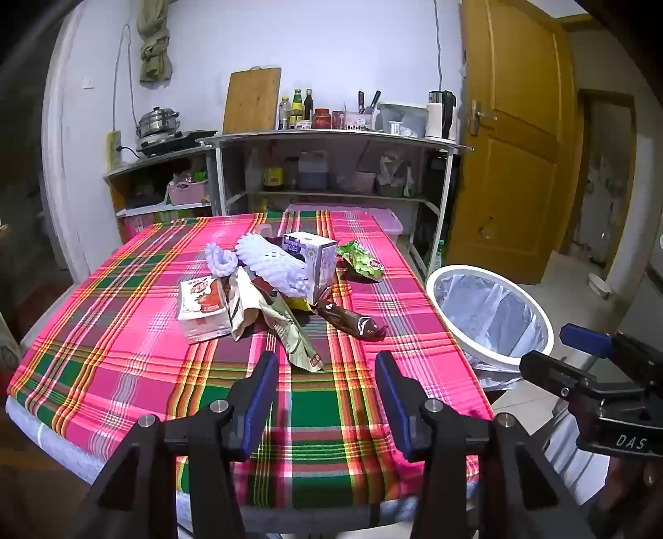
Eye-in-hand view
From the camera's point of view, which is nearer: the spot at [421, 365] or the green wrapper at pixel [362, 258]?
The nearer one is the spot at [421, 365].
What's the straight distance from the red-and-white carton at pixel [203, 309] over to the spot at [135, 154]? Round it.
They're about 154 cm apart.
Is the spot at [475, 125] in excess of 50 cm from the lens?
yep
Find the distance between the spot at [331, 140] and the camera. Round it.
I'd say 124 cm.
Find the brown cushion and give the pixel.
I can't spot any brown cushion.
